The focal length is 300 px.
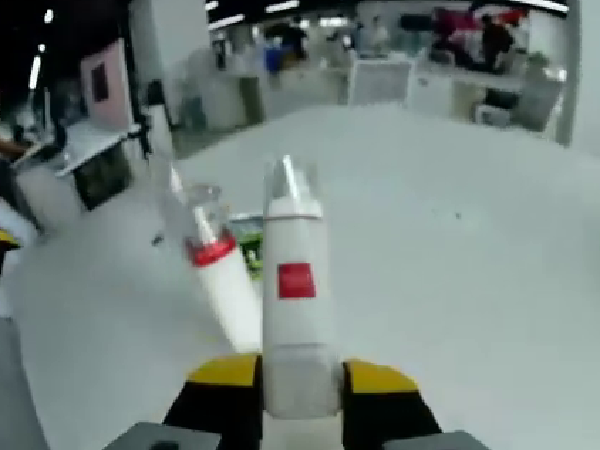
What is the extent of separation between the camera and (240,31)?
4.543 metres

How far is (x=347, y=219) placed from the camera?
45.2 cm

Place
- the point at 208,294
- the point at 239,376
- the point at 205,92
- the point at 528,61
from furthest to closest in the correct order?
1. the point at 205,92
2. the point at 528,61
3. the point at 208,294
4. the point at 239,376

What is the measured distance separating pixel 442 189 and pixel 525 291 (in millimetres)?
260

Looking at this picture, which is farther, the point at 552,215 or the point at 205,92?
the point at 205,92

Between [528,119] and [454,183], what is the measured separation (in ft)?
5.030

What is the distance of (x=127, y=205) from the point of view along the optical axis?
0.609m

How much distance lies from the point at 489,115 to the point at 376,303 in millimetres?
1996

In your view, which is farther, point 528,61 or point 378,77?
point 528,61

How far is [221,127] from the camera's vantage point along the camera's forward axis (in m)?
3.725

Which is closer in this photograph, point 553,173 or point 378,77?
point 553,173

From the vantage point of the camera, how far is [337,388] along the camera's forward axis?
96 mm

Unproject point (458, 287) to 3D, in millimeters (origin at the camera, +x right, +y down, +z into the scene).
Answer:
(182, 73, 309)

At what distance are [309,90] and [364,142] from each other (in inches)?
86.98

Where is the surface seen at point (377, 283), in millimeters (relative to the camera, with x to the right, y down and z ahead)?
(89, 68, 337)

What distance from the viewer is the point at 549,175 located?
0.501 m

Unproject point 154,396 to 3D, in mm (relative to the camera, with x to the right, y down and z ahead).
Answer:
(-144, 170, 237)

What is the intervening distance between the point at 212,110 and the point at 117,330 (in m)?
3.806

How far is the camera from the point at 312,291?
0.111 m

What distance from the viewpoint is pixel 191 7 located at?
11.521 ft

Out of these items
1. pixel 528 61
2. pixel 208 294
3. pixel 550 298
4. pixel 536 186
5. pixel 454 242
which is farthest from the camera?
pixel 528 61

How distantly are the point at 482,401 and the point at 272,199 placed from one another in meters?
0.244

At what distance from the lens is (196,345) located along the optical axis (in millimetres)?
290
